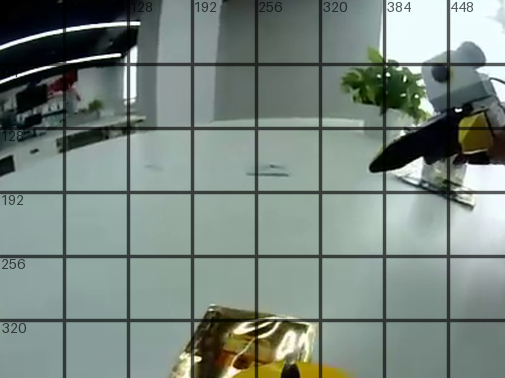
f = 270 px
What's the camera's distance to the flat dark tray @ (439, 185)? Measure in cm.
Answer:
39.1 centimetres
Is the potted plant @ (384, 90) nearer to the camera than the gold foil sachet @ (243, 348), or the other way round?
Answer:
The gold foil sachet
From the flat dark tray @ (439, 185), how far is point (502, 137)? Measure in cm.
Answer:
21.0 centimetres
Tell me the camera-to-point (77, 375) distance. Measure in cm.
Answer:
9.4 centimetres
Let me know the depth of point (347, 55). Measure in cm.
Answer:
234.9 centimetres
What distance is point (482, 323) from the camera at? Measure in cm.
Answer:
11.5 centimetres
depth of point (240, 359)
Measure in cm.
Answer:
11.3 centimetres
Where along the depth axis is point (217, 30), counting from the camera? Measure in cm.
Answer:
263.9 centimetres
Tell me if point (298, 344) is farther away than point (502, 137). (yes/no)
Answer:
No
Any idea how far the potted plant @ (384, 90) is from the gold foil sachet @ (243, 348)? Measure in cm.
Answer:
102.4 centimetres
